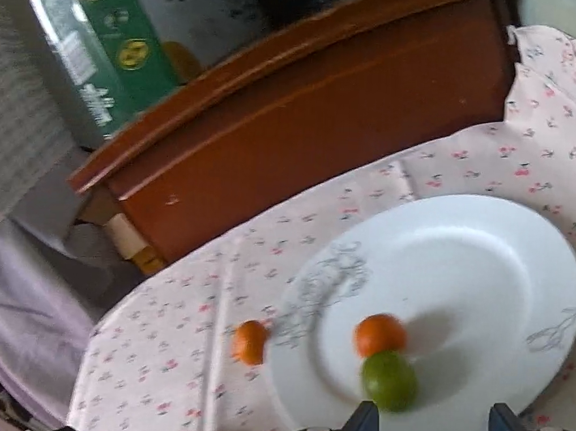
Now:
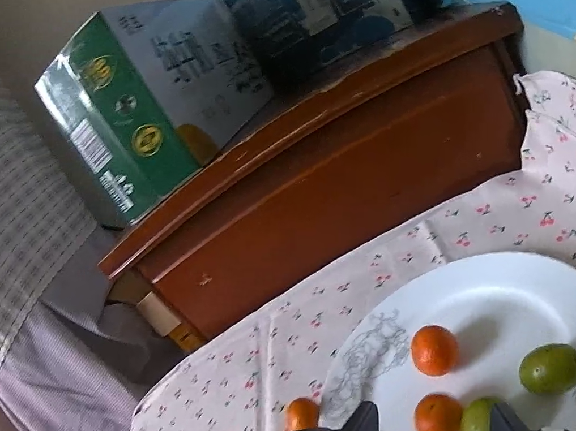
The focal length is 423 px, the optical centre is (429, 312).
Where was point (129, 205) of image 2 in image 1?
[106, 119]
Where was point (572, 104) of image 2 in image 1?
[564, 60]
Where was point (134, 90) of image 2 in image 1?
[127, 5]
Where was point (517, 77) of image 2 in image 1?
[512, 29]
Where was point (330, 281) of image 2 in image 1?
[296, 211]
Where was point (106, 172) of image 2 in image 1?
[88, 84]
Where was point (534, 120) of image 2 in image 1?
[523, 74]
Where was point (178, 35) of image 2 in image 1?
out of view
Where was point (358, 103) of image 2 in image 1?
[348, 35]
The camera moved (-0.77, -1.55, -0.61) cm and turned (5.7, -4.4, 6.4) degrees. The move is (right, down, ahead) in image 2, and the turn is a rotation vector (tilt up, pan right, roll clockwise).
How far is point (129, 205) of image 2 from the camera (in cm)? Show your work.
Match in image 1: (106, 119)
Lens distortion: too large to triangulate
Depth ≈ 32.7 cm
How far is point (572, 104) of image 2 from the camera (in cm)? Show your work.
Match in image 1: (564, 60)
Lens distortion: too large to triangulate
Depth ≈ 28.1 cm
